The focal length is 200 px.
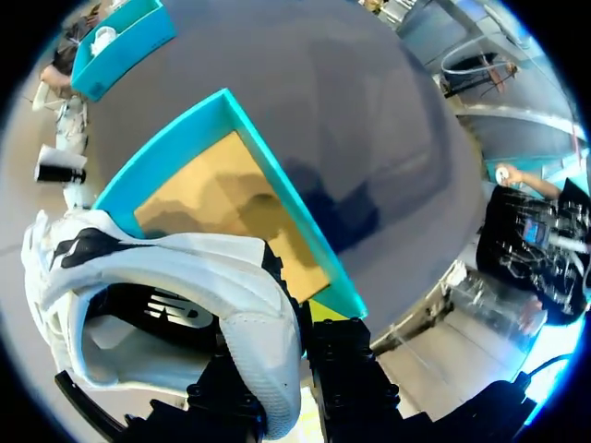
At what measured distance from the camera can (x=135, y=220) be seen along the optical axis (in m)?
0.306

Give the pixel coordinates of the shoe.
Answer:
(184, 278)

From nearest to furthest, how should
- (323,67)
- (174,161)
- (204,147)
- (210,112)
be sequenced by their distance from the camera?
(210,112), (174,161), (204,147), (323,67)

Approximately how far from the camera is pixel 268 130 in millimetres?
340

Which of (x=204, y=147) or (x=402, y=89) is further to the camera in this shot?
(x=402, y=89)

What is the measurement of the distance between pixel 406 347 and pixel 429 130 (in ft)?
5.350

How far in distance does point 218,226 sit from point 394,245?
1.243ft

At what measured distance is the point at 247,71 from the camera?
0.316 meters

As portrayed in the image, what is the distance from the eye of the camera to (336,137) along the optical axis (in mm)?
360

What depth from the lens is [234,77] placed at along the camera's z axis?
31.4 centimetres

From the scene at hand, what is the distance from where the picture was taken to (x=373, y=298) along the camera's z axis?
415 millimetres

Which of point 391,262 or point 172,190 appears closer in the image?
point 172,190

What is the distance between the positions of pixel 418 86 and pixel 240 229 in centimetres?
62.7

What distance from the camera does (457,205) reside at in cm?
43.3

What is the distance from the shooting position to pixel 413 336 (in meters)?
1.342

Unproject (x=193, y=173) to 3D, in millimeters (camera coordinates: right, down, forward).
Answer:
(-188, -97, 322)

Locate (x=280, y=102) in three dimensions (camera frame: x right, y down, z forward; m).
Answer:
(-0.028, -0.246, 0.336)

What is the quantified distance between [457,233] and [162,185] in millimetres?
777
